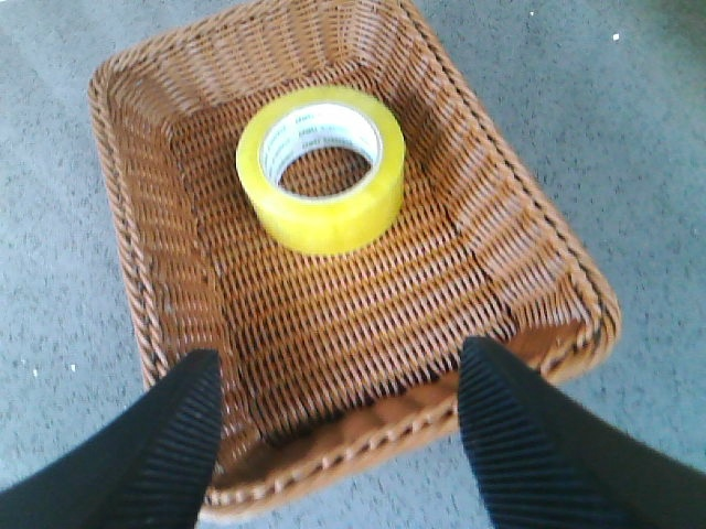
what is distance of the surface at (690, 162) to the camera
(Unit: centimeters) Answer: It's 38.8 cm away.
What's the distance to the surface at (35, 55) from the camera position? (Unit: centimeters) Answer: I'd say 50.4 cm.
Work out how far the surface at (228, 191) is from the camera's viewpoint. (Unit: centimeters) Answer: Around 40.1 cm.
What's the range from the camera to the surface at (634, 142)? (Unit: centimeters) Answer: Roughly 40.2 cm.
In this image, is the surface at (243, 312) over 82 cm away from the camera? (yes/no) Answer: no
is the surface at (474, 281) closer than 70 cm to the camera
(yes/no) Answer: yes
